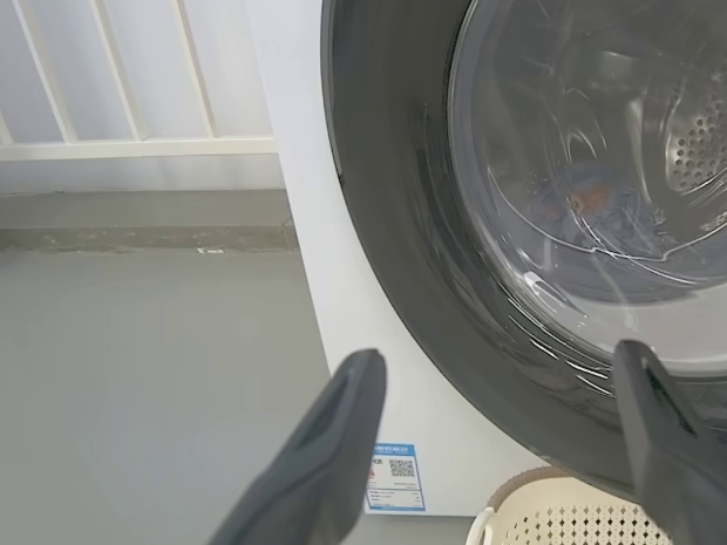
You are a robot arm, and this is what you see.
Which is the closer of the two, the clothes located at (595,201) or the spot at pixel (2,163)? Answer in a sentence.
Comparing the clothes located at (595,201) and the spot at pixel (2,163), the smaller distance from the camera belongs to the clothes located at (595,201).

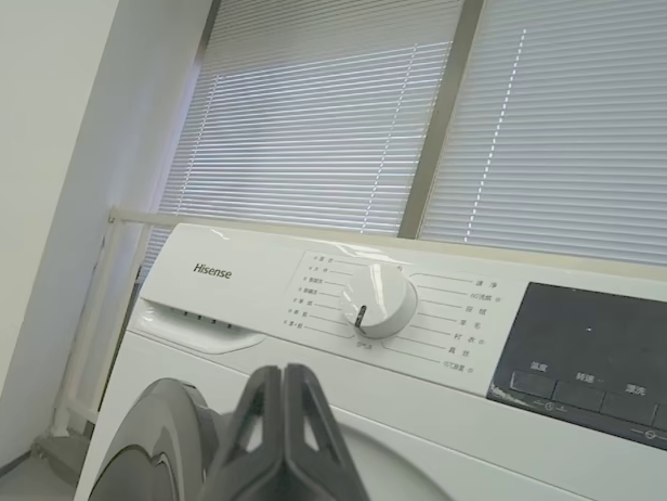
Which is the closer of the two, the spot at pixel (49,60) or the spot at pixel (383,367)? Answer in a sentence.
Comparing the spot at pixel (49,60) and the spot at pixel (383,367), the smaller distance from the camera belongs to the spot at pixel (383,367).

